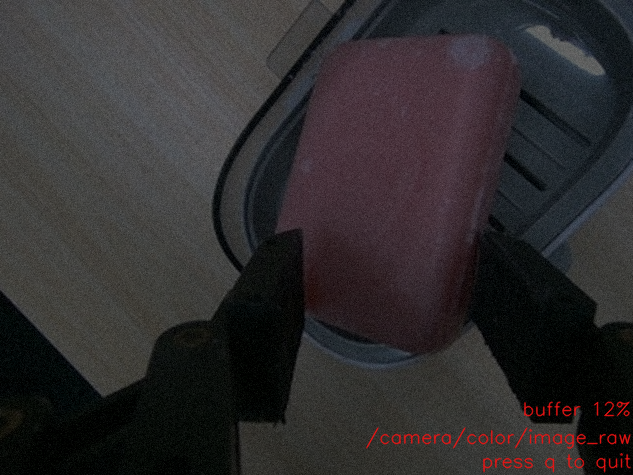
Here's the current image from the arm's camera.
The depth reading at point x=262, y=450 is 21cm.
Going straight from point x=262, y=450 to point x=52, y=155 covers 16cm.
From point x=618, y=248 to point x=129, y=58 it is 21cm.
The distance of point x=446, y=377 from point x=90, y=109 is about 19cm.
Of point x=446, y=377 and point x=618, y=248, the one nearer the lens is point x=618, y=248.
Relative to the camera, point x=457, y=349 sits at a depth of 18cm.
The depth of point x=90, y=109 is 19cm.
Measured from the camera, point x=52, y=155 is 20cm away.
